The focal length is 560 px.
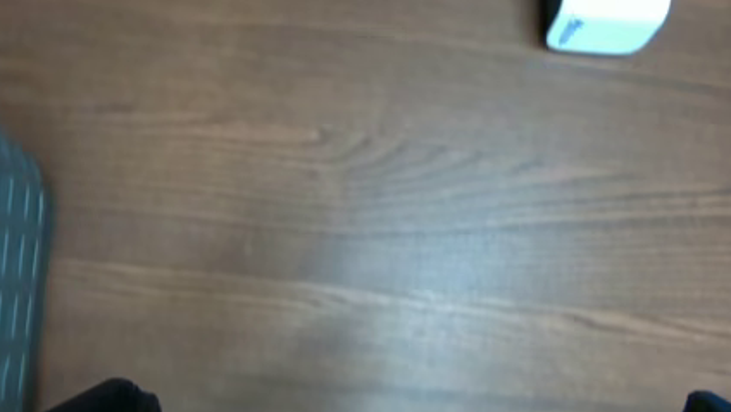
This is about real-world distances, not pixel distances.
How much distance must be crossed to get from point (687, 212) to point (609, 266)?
0.088 metres

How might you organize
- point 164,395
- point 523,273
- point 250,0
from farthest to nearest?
point 250,0, point 523,273, point 164,395

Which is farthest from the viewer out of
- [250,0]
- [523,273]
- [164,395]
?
[250,0]

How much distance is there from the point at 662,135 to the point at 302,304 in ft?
1.114

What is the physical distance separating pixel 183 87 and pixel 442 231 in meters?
0.235

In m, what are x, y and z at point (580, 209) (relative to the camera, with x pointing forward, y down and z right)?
(0.455, 0.003, 0.180)

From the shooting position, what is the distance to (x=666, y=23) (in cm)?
49.1

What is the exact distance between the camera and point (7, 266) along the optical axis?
34.4cm

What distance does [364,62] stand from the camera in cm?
46.8

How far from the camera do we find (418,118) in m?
0.462

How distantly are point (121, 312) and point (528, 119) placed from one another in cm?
35.3

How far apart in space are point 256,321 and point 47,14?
29.2 cm

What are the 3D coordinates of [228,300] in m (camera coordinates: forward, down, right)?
(0.429, 0.071, -0.102)

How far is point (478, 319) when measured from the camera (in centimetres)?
43.5

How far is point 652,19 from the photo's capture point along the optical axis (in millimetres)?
425

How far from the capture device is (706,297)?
1.468 ft

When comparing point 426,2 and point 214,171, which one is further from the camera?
point 426,2

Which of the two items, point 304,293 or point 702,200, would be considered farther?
point 702,200

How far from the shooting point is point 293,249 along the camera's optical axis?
438 mm

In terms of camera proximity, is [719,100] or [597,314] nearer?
[597,314]

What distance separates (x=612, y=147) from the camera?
46.7 cm

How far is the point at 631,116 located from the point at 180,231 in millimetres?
387

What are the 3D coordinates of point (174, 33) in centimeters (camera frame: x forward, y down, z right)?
(46.4, -13.8, -15.2)
